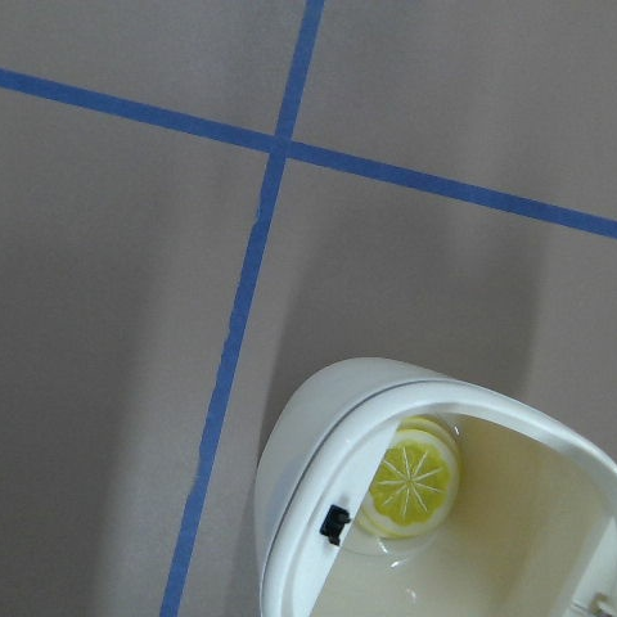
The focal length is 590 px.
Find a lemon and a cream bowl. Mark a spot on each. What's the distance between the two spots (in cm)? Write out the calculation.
Lemon: at (413, 478), depth ≈ 33.8 cm
Cream bowl: at (512, 501), depth ≈ 30.8 cm
Gap in the image plane ≈ 4.3 cm
Depth gap = 33.8 − 30.8 = 3.0 cm
Distance = √(gap in the image plane² + depth gap²) = √(4.3² + 3.0²) = 5.2 cm
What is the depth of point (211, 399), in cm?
34.7
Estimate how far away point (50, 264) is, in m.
0.339
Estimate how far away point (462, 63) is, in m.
0.345
